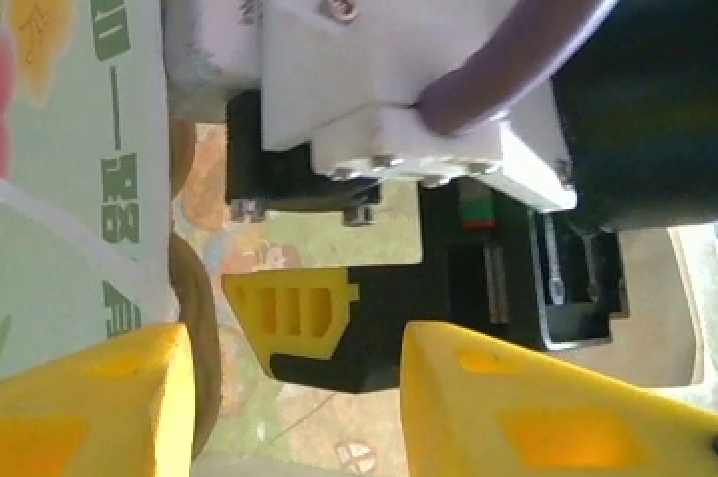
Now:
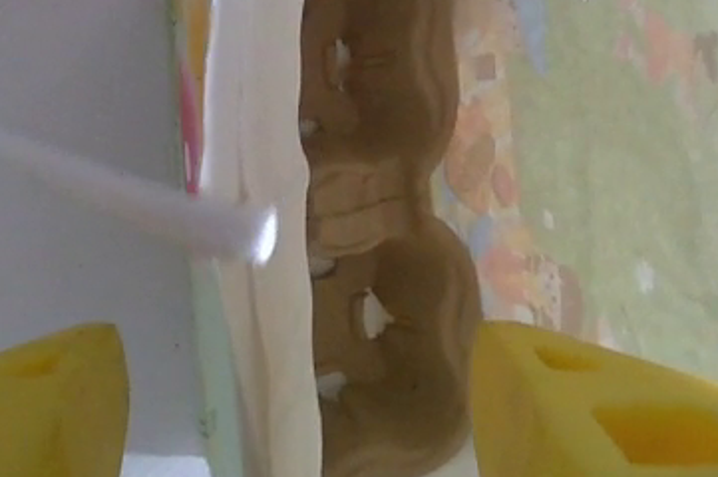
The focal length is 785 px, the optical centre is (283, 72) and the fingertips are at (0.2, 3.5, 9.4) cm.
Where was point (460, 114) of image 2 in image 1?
[197, 150]
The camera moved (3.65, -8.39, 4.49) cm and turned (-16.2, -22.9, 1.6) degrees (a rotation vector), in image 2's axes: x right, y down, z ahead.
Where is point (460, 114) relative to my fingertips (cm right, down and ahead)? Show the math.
In image 1: (197, 150)
Lens distortion: small
With the camera's turn undone = (197, 150) rotated by (16.2, 22.9, -1.6) degrees = (520, -80)
Shift in y = -80 − 114 = -194 px
Pixels from centre = -80 − 72 = -152 px
Depth = (focal length × move down − pixels from centre × move ahead) / shift = (785 × (-8.39) − (-152) × 4.49) / (-194) = (-6586.15 − (-682.48)) / (-194) = -5903.67 / (-194) = 30.4 cm
Right of the camera = (x − centre x) × depth / focal length = (460 − 283) × 30.4 / 785 = 6.9 cm
Down from the camera = (y − centre y) × depth / focal length = (114 − 72) × 30.4 / 785 = 1.6 cm
Offset = (right, down, depth) − fingertips = (6.9, 1.6, 30.4) − (0.2, 3.5, 9.4) = (6.7, -1.9, 21.0) cm
If I closed now, would that point be between the fingertips? no
